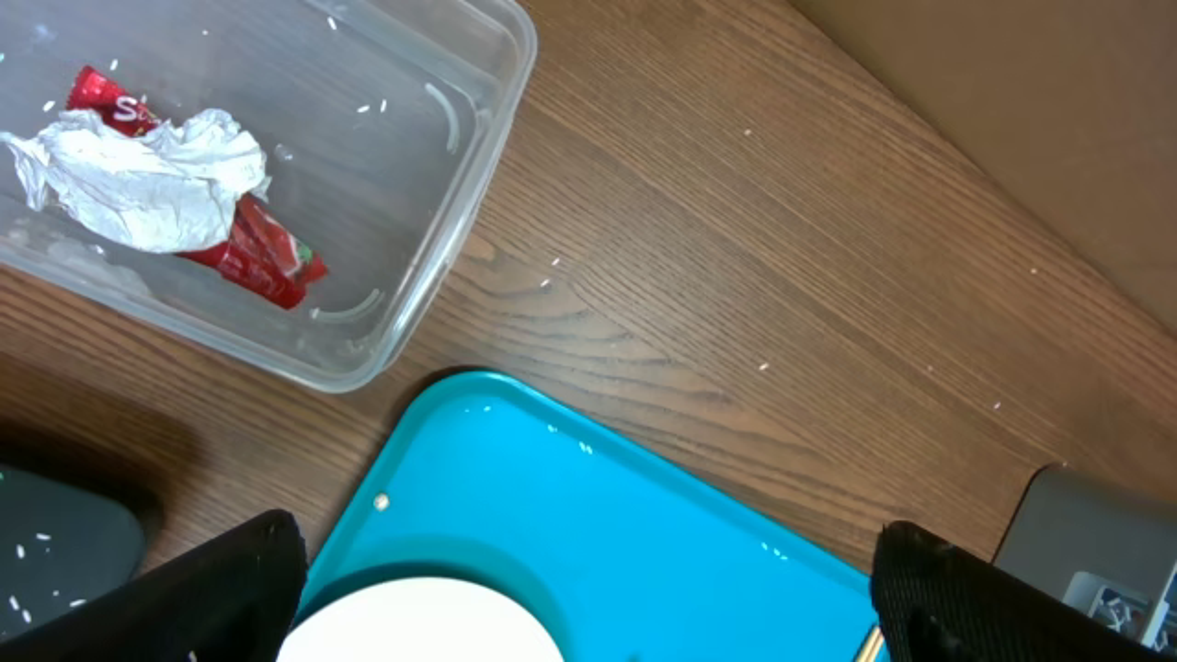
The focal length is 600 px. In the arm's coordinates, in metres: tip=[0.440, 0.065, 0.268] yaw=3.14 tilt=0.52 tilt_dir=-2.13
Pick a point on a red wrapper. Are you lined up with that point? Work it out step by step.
Red wrapper: pixel (260, 258)
Spot straight below the gripper: (457, 381)
Error right in the picture ≈ -0.099 m
Error up in the picture ≈ 0.066 m
Picture right, in the arm's axes = (cos(yaw), sin(yaw)) = (cos(3.14), sin(3.14)) = (-1.000, 0.002)
Picture up, in the arm's axes = (-sin(yaw), cos(yaw)) = (-0.002, -1.000)
Move = error right × picture right + error up × picture up = -0.099 × (-1.000, 0.002) + 0.066 × (-0.002, -1.000) = (0.099, -0.066) m
Goal = tip + move = (0.440, 0.065) + (0.099, -0.066) = (0.539, -0.001) m
Length of the move = √(0.099² + (-0.066)²) = 0.119 m
Lined up (within 0.02 m)? 0.119 ≥ 0.02, so no
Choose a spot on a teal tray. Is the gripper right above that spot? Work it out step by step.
Teal tray: pixel (537, 512)
Spot straight below the gripper: (457, 381)
Error right in the picture ≈ 0.049 m
Error up in the picture ≈ -0.083 m
Picture right, in the arm's axes = (cos(yaw), sin(yaw)) = (cos(3.14), sin(3.14)) = (-1.000, 0.002)
Picture up, in the arm's axes = (-sin(yaw), cos(yaw)) = (-0.002, -1.000)
Move = error right × picture right + error up × picture up = 0.049 × (-1.000, 0.002) + (-0.083) × (-0.002, -1.000) = (-0.049, 0.083) m
Goal = tip + move = (0.440, 0.065) + (-0.049, 0.083) = (0.391, 0.148) m
Length of the move = √((-0.049)² + 0.083²) = 0.096 m
Lined up (within 0.02 m)? 0.096 ≥ 0.02, so no
